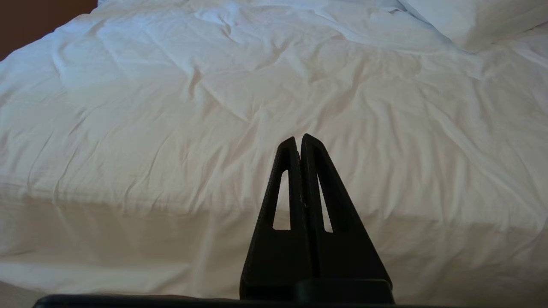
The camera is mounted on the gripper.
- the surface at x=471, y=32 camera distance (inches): 22.4
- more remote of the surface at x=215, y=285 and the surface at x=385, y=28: surface at x=385, y=28
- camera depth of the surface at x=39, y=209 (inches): 16.5
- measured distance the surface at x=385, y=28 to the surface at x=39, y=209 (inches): 32.2
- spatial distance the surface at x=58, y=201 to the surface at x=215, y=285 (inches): 10.5
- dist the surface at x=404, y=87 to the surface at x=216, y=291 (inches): 18.9
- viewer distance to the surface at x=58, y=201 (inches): 15.9
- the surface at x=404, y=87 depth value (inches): 19.6
